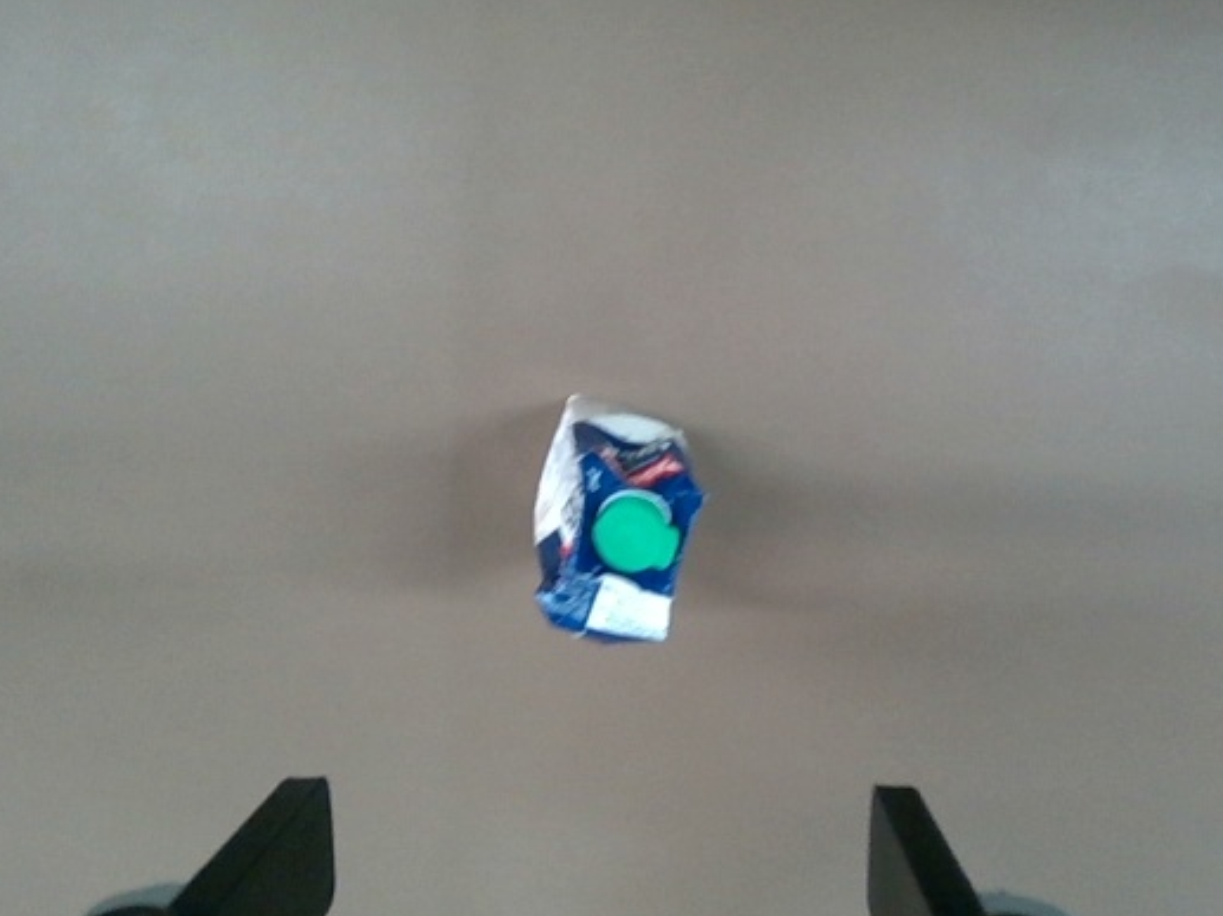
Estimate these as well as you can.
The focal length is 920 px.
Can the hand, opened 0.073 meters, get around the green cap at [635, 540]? yes
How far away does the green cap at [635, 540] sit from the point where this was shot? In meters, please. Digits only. 0.396
